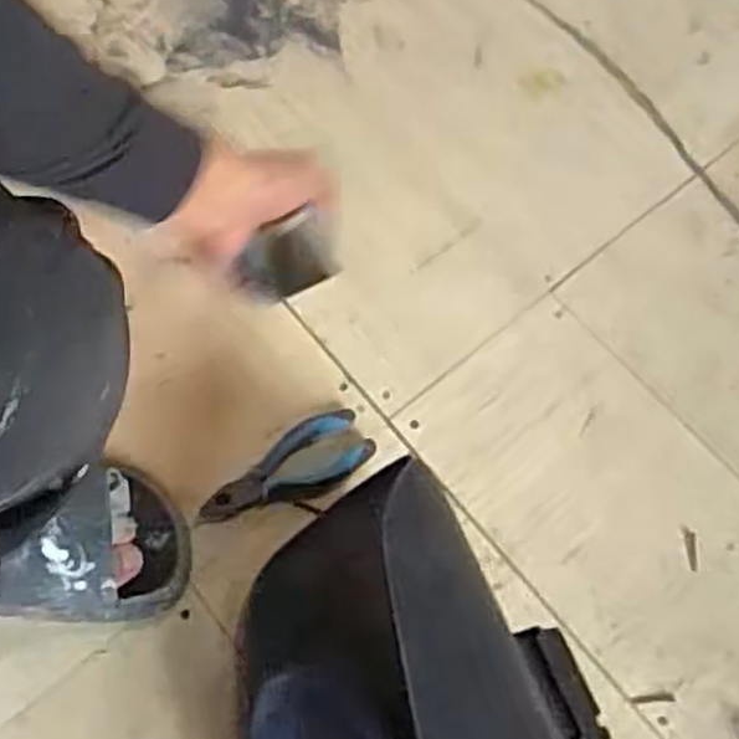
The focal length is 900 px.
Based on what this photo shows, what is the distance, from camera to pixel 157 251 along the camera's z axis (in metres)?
0.812

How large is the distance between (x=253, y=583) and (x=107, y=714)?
145 mm

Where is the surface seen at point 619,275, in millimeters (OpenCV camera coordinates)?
(230, -97, 914)

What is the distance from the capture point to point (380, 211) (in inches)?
35.09

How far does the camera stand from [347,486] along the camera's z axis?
77.2 centimetres

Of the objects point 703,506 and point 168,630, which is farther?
point 703,506

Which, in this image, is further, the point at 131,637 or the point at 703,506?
the point at 703,506

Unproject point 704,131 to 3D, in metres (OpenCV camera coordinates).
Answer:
(0.344, -0.259, 0.999)

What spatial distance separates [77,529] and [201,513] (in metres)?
0.115

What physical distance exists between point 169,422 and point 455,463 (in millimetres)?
248

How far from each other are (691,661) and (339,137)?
0.549m

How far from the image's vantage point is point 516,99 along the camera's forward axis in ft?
3.216

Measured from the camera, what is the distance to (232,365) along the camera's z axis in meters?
0.803

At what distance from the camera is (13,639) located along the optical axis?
2.242 feet

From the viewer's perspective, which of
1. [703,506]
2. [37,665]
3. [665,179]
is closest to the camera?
[37,665]

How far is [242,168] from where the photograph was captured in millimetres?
548

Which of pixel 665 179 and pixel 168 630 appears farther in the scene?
pixel 665 179

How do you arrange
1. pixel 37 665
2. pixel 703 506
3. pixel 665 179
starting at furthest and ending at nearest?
pixel 665 179 > pixel 703 506 > pixel 37 665

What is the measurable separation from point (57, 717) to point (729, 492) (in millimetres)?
584

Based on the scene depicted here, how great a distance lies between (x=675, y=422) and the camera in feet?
2.875

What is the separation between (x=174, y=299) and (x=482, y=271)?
30.0 cm

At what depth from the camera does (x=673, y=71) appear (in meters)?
1.014

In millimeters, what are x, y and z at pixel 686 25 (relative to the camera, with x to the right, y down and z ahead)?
(349, -393, 1044)
